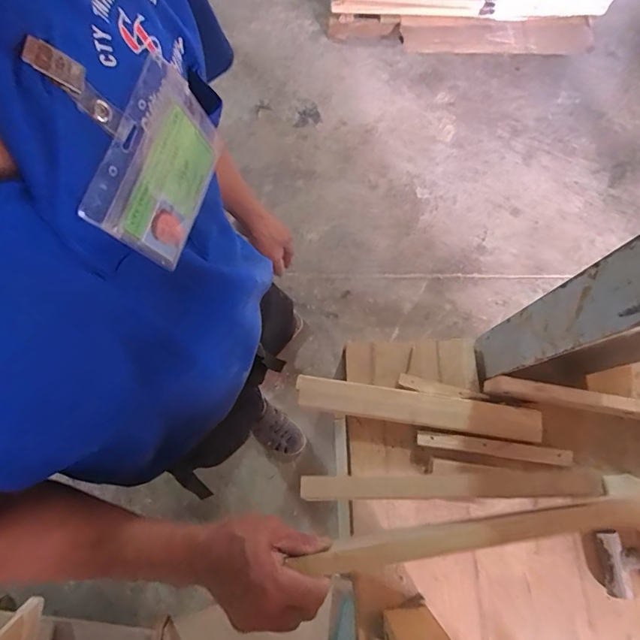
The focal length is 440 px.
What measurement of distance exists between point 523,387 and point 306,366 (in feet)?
2.90

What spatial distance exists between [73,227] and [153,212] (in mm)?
53

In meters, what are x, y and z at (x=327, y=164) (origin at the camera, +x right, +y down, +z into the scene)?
(0.029, -0.580, 1.627)

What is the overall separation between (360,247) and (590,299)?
1167 mm

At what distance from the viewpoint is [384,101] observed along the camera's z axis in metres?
1.68

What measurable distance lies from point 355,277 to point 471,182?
55.6 cm

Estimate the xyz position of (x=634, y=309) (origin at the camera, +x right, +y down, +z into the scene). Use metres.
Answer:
(0.267, -0.009, 0.372)

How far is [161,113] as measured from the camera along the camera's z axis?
252mm

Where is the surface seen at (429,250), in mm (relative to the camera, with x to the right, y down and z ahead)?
(386, -246, 1545)

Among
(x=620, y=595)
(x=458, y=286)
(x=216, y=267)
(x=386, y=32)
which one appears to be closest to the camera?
(x=216, y=267)

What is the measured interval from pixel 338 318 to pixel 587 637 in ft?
3.38

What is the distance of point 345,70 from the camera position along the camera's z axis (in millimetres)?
1716

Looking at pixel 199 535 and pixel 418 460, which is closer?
pixel 199 535

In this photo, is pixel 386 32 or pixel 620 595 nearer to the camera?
pixel 620 595

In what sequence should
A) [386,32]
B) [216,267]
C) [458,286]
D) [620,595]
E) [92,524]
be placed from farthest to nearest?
[386,32], [458,286], [620,595], [92,524], [216,267]

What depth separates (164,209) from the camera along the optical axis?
270mm

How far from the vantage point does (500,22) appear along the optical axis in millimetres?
1617

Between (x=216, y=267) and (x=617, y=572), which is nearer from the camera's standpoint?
(x=216, y=267)

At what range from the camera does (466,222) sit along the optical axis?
1.57m

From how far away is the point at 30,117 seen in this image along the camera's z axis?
18.7cm

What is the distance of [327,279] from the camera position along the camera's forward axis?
1.51 meters

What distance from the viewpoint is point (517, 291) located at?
150.6cm

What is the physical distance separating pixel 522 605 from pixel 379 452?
0.922 feet
